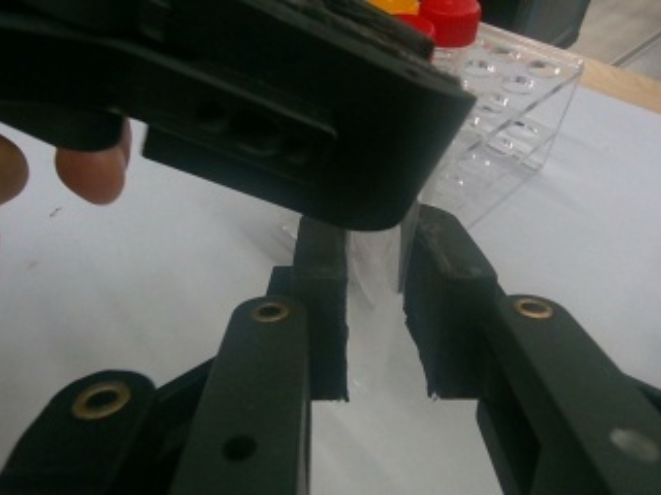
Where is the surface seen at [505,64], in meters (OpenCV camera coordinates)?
(0.094, -0.099, 0.240)

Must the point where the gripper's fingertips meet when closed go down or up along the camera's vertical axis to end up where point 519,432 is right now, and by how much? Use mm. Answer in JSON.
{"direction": "down", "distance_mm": 20}

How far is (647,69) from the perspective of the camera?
1.847 metres

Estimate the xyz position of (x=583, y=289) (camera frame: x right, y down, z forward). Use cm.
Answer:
(12.9, 2.2, 22.4)

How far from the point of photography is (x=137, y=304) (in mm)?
226

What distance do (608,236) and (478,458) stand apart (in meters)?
0.154

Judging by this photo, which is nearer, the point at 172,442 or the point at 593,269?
the point at 172,442

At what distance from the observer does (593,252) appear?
0.788 feet

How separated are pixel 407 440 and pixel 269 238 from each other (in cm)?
13.0

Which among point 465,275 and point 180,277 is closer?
point 465,275

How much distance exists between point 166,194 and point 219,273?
77 millimetres

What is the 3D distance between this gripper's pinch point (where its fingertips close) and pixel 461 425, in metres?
0.103

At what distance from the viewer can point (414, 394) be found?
0.625 feet

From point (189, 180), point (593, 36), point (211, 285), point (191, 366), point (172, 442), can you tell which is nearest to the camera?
point (172, 442)

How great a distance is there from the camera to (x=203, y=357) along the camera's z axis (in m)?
0.205

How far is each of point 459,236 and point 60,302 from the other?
0.709 ft

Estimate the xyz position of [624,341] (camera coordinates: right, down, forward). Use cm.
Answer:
(13.7, 4.4, 20.4)

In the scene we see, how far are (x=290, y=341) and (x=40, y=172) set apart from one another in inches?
12.03

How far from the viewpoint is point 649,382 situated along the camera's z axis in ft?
0.624

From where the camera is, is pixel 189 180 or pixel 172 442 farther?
pixel 189 180

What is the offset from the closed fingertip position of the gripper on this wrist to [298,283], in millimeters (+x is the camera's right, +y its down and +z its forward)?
(-17, -2, -34)

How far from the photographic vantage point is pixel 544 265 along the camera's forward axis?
235 millimetres

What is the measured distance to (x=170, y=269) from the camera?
0.242 metres

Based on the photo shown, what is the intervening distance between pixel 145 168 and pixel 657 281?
0.309 m

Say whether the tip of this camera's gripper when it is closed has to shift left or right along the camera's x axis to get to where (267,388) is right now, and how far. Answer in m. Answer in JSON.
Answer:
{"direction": "left", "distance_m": 0.020}

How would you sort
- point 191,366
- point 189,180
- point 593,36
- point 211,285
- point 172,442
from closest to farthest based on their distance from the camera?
point 172,442, point 191,366, point 211,285, point 189,180, point 593,36

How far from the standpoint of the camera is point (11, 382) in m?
0.200
